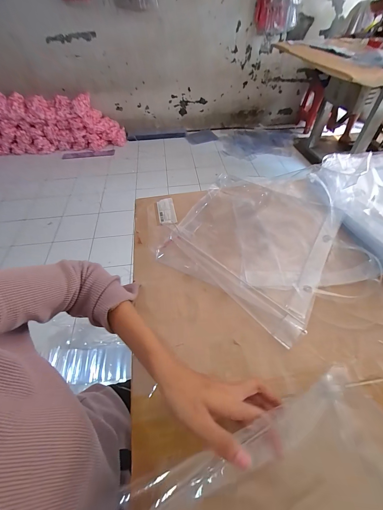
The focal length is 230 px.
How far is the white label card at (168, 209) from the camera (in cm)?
54.6
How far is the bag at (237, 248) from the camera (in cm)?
45.3
